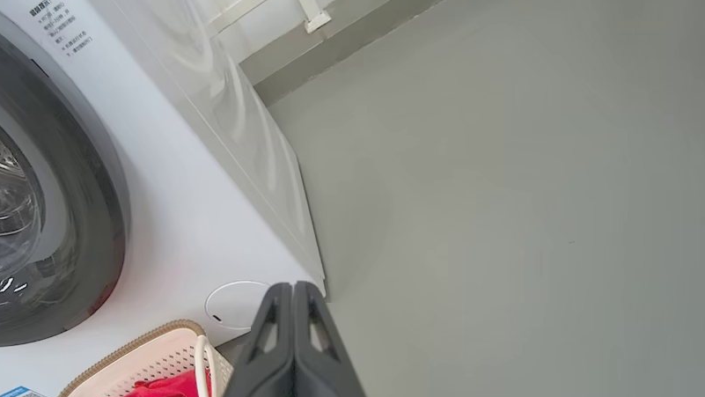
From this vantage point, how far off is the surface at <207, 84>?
about 0.596 m

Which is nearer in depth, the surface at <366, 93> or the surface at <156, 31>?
the surface at <156, 31>

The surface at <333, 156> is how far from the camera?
about 0.980 m

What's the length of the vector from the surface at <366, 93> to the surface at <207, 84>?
about 0.576 m

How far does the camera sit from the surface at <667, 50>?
about 0.775 m

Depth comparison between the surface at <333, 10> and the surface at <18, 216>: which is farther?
the surface at <333, 10>

